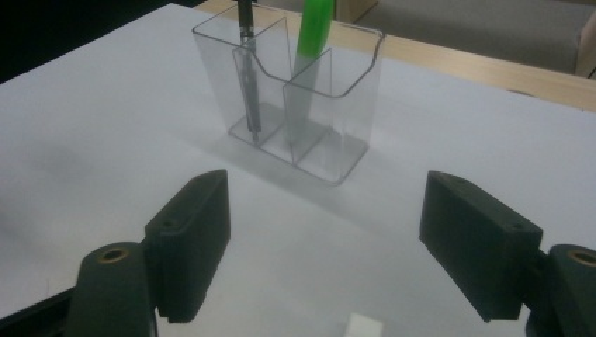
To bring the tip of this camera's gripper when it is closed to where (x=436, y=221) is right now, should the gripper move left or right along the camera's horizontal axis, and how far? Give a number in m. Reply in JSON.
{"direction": "right", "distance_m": 0.033}

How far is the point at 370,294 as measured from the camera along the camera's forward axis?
0.623ft

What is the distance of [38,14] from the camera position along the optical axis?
0.512 metres

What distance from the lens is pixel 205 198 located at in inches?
3.11

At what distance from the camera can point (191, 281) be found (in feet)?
0.222

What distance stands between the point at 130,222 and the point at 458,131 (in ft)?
0.957

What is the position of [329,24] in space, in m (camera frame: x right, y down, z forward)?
(0.022, -0.100, 0.211)

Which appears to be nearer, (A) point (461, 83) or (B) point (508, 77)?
(A) point (461, 83)

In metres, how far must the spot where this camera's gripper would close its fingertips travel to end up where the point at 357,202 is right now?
0.130

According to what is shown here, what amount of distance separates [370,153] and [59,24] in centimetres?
60.3

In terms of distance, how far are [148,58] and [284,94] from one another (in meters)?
0.295

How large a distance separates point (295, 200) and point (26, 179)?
0.249 metres

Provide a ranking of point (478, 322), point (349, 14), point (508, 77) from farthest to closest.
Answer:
point (349, 14), point (508, 77), point (478, 322)

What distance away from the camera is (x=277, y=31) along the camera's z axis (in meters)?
0.234

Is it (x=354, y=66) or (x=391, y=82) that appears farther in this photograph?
(x=391, y=82)

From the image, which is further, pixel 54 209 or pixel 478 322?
pixel 54 209

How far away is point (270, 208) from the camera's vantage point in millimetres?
237

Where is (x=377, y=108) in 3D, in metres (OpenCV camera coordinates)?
(0.080, -0.060, 0.307)

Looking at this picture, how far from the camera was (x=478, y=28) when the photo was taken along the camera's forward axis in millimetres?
1792

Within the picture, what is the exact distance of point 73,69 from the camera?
15.76 inches

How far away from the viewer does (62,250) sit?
0.225 meters

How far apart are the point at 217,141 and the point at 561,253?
0.880ft

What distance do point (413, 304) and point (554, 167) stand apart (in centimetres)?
17.0

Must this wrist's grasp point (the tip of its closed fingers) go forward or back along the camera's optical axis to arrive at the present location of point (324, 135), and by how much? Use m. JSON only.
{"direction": "forward", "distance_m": 0.101}

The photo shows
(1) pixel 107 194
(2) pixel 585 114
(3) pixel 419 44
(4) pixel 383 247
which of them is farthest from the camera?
(3) pixel 419 44

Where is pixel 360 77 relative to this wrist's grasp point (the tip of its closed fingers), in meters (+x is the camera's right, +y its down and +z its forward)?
(0.031, -0.064, 0.081)

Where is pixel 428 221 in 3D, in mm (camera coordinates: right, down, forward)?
(41, 17, 96)
